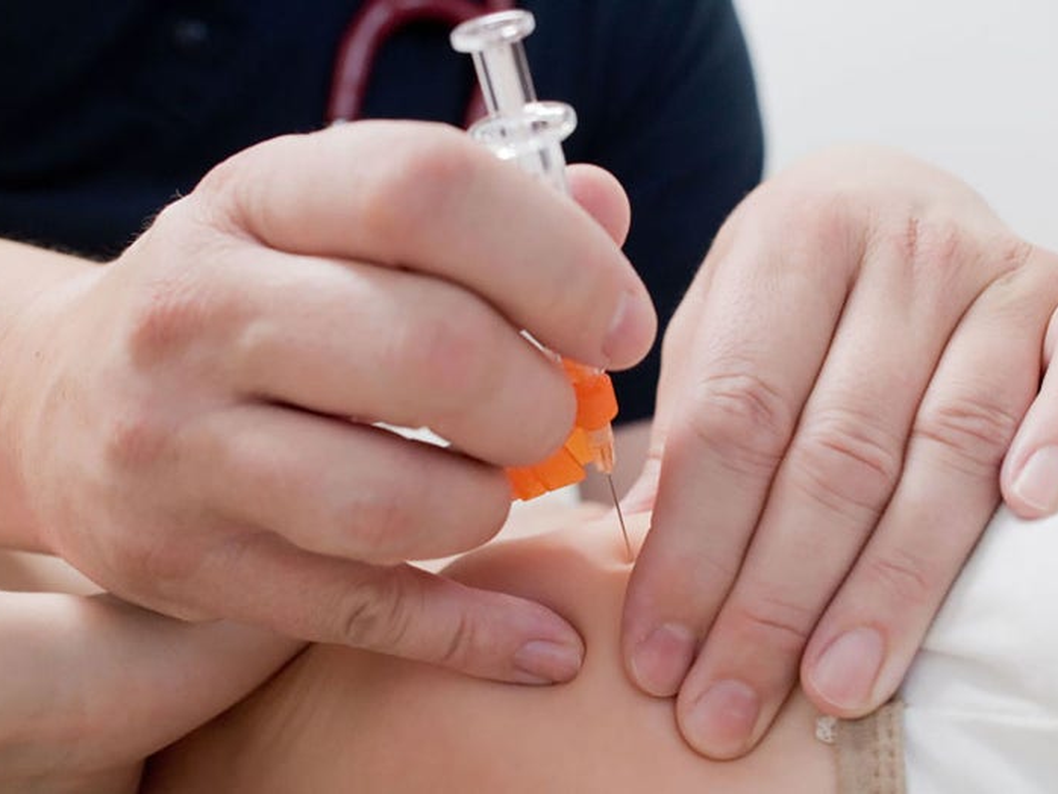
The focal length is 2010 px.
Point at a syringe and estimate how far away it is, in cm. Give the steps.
Position in the image: (541, 161)
Opposite edges: (500, 15), (628, 547)
Apparent size = √((628 − 500)² + (547 − 15)²) = 547 px
Actual size ≈ 10.0 cm
Depth = focal length × actual size ÷ apparent size = 2010 × 10.0 ÷ 547 = 36.7 cm
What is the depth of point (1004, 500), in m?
0.399
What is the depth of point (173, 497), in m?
0.369
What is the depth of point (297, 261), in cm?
35.3
